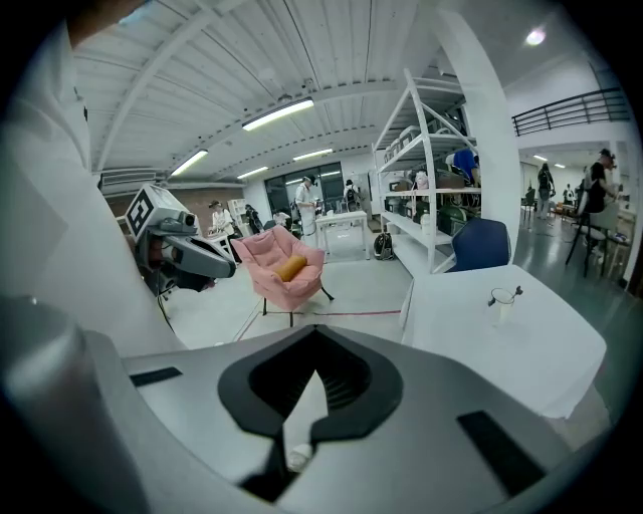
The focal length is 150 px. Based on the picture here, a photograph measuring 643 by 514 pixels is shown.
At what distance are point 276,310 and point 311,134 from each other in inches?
174.49

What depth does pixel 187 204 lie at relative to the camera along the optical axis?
3748 mm

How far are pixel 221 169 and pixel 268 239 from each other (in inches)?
193.81

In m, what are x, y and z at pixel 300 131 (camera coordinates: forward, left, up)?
(3.284, 0.499, 3.214)

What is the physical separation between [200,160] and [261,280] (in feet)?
14.633

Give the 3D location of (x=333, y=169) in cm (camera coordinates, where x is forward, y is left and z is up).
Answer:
(504.9, -46.5, 309.4)

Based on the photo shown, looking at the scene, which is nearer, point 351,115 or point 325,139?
point 351,115

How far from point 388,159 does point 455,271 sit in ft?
6.016

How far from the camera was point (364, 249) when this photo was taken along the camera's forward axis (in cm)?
302.1

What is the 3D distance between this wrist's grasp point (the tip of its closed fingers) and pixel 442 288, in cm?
65.7

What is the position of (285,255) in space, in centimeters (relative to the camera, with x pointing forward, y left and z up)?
(168.3, 38.7, -1.0)

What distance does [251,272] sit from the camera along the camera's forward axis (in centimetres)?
127.5

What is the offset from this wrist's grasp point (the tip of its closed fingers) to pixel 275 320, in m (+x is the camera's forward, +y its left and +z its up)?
(1.364, 0.454, -0.636)

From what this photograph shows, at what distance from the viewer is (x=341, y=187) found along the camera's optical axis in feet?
16.962

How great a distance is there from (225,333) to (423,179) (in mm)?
2505

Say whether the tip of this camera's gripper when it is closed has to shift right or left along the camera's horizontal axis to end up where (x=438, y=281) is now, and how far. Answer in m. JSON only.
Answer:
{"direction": "right", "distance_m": 0.525}

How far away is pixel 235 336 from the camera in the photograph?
130.8 cm

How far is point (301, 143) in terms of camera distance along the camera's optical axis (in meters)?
4.024

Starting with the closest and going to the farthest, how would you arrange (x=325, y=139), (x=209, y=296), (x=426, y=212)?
(x=426, y=212) < (x=209, y=296) < (x=325, y=139)

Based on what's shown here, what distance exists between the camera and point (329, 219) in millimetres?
2462

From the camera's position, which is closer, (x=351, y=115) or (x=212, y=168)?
(x=351, y=115)

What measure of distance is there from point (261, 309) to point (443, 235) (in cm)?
209.2

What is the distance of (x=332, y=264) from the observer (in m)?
2.654

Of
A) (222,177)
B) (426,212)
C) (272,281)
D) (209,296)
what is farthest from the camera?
(222,177)

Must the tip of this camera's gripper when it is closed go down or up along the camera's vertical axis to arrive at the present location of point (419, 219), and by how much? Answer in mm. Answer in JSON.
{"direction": "up", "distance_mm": 479}

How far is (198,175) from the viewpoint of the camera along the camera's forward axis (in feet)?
13.330

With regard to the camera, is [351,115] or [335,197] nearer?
[351,115]
